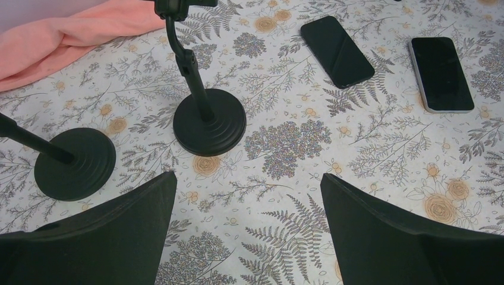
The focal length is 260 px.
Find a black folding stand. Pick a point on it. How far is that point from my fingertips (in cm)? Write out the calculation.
Where the fingertips would meet: at (249, 177), depth ≈ 14.9 cm
Black folding stand: at (76, 160), depth ≈ 36.5 cm
Ahead = object depth − fingertip depth = 36.5 − 14.9 = 21.6 cm
Right of the fingertips ≈ -25.3 cm
Down from the fingertips ≈ 0.3 cm
Straight-line distance = √(ahead² + right² + down²) = √(21.6² + (-25.3)² + 0.3²) = 33.3 cm
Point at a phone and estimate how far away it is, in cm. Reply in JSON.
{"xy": [343, 62], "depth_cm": 43.0}
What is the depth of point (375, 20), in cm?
47.5
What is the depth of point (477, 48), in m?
0.440
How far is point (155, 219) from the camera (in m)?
0.117
